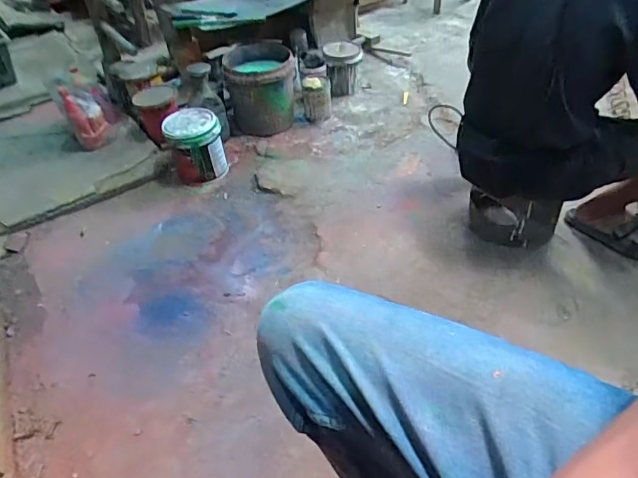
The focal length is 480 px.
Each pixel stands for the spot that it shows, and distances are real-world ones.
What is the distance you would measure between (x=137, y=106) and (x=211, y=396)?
1258 millimetres

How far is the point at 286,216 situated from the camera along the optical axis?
1.534 metres

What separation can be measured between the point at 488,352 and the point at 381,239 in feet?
3.471

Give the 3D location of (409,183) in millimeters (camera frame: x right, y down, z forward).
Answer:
(302, -185, 1606)

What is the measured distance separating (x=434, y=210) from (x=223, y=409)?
0.847 meters

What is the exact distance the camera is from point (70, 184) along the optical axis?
1652mm

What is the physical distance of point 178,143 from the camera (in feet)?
5.240

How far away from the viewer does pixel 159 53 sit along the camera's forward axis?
2521 mm

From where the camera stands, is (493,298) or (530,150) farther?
(493,298)

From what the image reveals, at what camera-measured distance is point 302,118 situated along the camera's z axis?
1950 millimetres

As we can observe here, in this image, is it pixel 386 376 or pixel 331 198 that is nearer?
pixel 386 376

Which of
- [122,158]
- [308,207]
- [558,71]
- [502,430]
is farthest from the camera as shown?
[122,158]

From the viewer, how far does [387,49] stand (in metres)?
2.501

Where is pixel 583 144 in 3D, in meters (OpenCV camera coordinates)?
(0.571, -0.204, 1.045)

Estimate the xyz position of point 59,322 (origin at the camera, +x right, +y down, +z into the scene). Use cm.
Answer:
(-69.6, 22.5, 129.5)

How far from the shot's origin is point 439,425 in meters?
0.349

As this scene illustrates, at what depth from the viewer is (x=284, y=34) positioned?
2298 mm

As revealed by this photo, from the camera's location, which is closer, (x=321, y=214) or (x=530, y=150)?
(x=530, y=150)

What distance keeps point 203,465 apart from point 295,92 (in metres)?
1.467

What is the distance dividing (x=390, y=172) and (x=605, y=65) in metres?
0.748

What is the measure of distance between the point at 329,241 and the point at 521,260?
0.538m

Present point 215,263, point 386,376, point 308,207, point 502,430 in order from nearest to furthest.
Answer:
point 502,430, point 386,376, point 215,263, point 308,207

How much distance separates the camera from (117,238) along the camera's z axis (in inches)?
59.49
